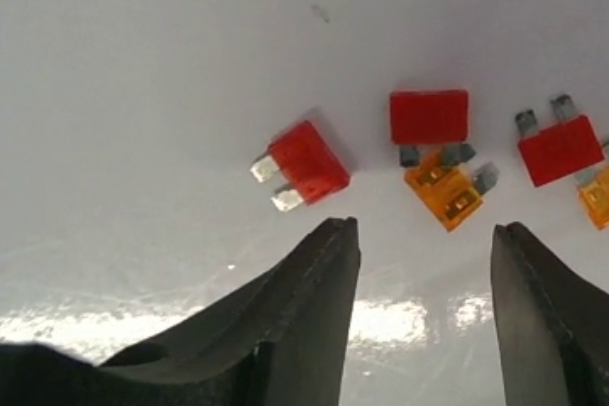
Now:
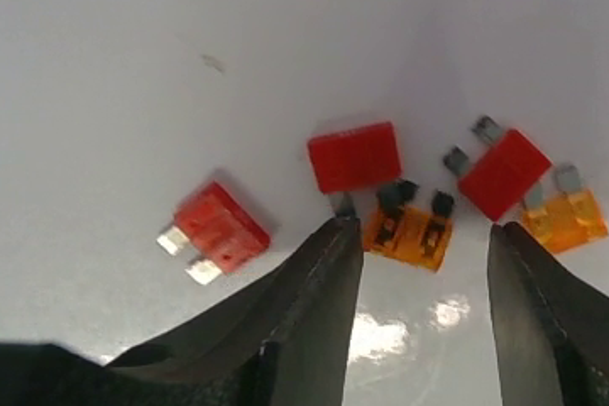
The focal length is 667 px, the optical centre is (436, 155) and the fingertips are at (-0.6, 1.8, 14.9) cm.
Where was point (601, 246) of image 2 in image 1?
out of view
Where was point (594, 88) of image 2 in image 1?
out of view
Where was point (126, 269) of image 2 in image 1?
[220, 190]
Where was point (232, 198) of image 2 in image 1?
[321, 137]
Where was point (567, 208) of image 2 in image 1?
out of view
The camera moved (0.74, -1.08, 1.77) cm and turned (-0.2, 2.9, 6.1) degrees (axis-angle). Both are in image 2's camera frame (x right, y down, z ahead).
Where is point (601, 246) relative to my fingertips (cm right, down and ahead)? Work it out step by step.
Same point in image 1: out of view, so can't triangulate
Estimated depth ≈ 16.1 cm
Right of the camera = (x - centre x) · depth / focal length = (601 - 436) · 16.1 / 667 = 4.0 cm
Down from the camera = (y - centre y) · depth / focal length = (246 - 155) · 16.1 / 667 = 2.2 cm
From the fingertips = (right, down, depth) - fingertips = (4.0, 2.2, 16.1) - (-0.6, 1.8, 14.9) = (4.6, 0.4, 1.2) cm
Would closing now pinch that exact spot? maybe
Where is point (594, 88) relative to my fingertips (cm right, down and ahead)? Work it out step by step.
Same point in image 1: out of view, so can't triangulate
Estimated depth ≈ 14.8 cm
Right of the camera = (x - centre x) · depth / focal length = (594 - 436) · 14.8 / 667 = 3.5 cm
Down from the camera = (y - centre y) · depth / focal length = (88 - 155) · 14.8 / 667 = -1.5 cm
From the fingertips = (right, down, depth) - fingertips = (3.5, -1.5, 14.8) - (-0.6, 1.8, 14.9) = (4.1, -3.3, -0.1) cm
Would closing now pinch that exact spot? no
